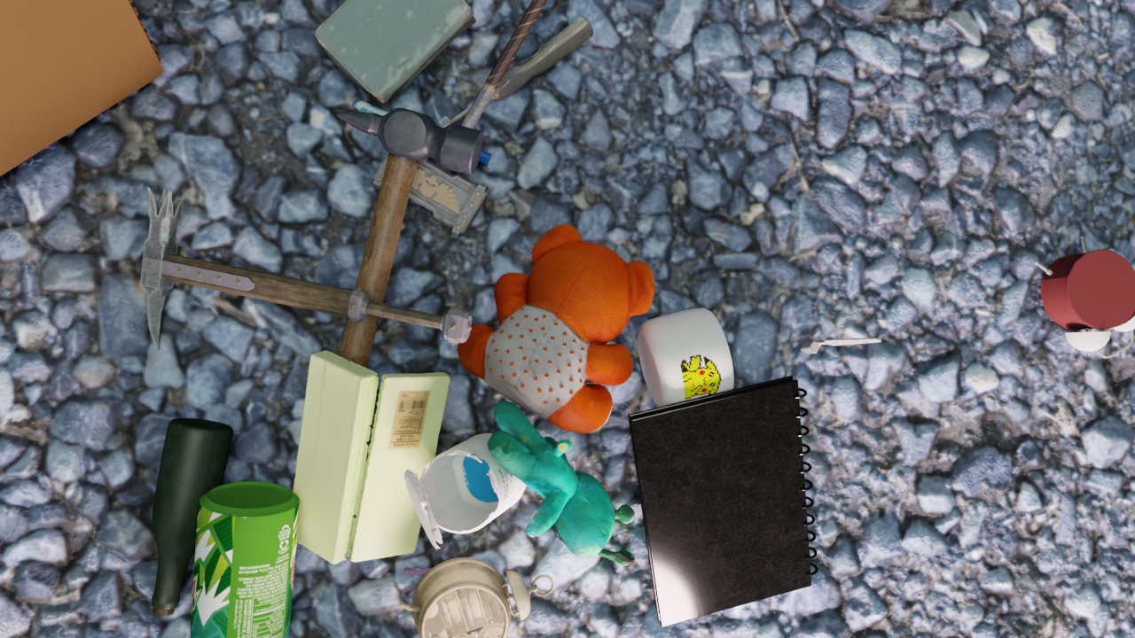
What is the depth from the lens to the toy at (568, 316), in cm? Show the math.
Edges: (606, 246), (520, 407)
Physical size across the line of sight ≈ 17.2 cm
Size in pixels = √((606 - 520)² + (407 - 246)²) = 183 px
Focal length ≈ 810 px
Depth = focal length · physical size / size in pixels = 810 · 17.2 / 183 = 76.1 cm
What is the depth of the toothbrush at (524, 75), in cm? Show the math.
Edges: (445, 126), (589, 20)
Physical size across the line of sight ≈ 17.7 cm
Size in pixels = √((589 - 445)² + (126 - 20)²) = 179 px
Depth = focal length · physical size / size in pixels = 810 · 17.7 / 179 = 80.1 cm
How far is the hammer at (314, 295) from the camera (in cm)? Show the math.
Edges: (147, 314), (473, 318)
Physical size across the line of sight ≈ 29.1 cm
Size in pixels = √((473 - 147)² + (318 - 314)²) = 326 px
Depth = focal length · physical size / size in pixels = 810 · 29.1 / 326 = 72.3 cm
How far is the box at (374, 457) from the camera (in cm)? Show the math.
Edges: (367, 368), (331, 563)
Physical size across the line of sight ≈ 17.9 cm
Size in pixels = √((367 - 331)² + (563 - 368)²) = 198 px
Depth = focal length · physical size / size in pixels = 810 · 17.9 / 198 = 73.2 cm
